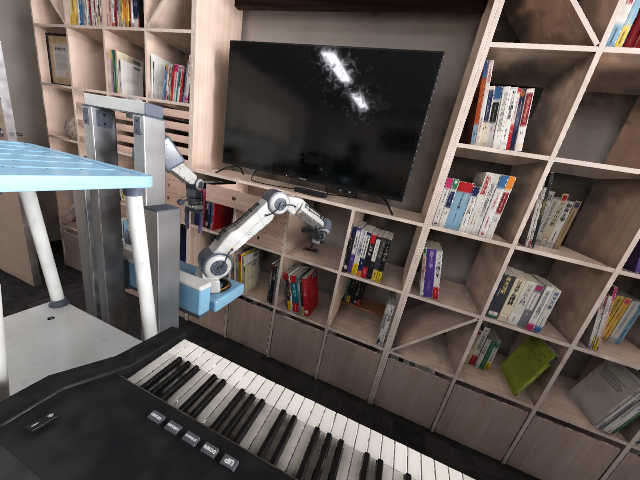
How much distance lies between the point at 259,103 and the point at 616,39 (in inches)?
54.91

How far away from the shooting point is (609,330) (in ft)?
3.59

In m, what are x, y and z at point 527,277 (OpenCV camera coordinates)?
(0.901, 0.163, 1.079)

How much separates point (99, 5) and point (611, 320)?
10.174ft

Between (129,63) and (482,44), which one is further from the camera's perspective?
(129,63)

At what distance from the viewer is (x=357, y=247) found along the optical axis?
1.25m

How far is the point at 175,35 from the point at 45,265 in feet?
4.32

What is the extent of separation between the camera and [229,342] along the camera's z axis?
1.66 metres

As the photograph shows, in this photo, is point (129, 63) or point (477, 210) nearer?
point (477, 210)

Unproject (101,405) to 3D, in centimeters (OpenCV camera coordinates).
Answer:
(-34.0, 25.8, 38.7)

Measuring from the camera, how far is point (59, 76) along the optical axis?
5.688 feet

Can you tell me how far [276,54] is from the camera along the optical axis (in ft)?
4.12

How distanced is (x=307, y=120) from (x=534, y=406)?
1720 mm

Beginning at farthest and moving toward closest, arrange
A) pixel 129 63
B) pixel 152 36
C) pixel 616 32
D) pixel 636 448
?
1. pixel 129 63
2. pixel 152 36
3. pixel 636 448
4. pixel 616 32

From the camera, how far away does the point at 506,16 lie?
1.12 m

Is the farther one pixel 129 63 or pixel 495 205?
pixel 129 63

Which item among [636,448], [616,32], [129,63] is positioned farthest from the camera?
[129,63]

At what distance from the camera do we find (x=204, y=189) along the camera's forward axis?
149.1 centimetres

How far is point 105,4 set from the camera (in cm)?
143.4

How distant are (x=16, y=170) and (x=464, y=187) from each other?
1.27 metres

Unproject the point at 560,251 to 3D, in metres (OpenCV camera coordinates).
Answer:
(1.031, 0.049, 1.065)

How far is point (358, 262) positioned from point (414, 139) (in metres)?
0.63

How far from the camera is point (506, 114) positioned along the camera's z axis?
3.067ft
